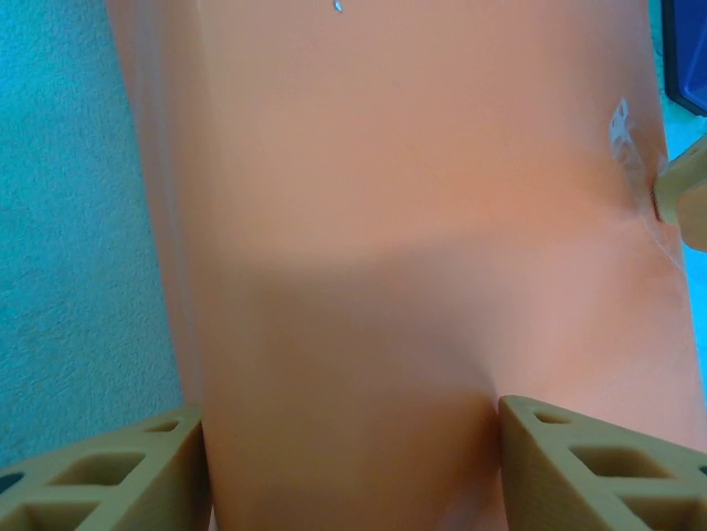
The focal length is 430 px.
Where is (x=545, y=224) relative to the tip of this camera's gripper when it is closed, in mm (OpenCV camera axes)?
(46, -44, 9)

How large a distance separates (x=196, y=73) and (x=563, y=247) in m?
0.090

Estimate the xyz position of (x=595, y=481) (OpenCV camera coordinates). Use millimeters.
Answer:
(35, 31, 60)

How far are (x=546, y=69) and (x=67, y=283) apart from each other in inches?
5.18

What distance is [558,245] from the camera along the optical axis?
10.5 cm

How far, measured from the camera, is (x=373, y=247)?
0.252 ft

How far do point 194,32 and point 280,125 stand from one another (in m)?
0.019

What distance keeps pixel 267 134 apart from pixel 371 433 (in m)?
0.053

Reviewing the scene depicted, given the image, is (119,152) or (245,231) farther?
(119,152)

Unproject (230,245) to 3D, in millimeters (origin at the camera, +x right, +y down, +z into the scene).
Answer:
(-18, -3, 66)

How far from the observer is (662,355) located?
127 mm

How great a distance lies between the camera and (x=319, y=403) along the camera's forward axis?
0.070m

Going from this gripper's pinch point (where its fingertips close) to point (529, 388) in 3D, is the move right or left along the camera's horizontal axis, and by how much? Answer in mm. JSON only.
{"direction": "right", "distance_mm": 40}

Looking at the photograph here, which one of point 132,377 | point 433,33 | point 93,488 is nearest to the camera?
point 93,488

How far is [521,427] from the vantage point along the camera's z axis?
0.077 m

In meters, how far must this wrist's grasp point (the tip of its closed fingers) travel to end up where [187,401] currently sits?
0.052

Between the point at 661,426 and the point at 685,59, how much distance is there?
0.293 m

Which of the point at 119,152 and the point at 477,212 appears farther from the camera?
the point at 119,152

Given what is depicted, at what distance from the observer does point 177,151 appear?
0.223 feet

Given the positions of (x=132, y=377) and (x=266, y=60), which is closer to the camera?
(x=266, y=60)

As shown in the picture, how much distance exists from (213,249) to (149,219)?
0.210ft

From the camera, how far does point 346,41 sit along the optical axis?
7.6 cm

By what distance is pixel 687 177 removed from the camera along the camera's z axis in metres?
0.125

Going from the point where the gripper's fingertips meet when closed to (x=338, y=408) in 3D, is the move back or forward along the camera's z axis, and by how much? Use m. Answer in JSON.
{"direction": "back", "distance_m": 0.022}

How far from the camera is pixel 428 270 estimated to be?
0.083 meters

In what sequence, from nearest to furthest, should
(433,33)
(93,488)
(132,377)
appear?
1. (93,488)
2. (433,33)
3. (132,377)

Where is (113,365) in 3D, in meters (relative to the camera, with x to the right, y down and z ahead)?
(-0.062, 0.027, 0.112)
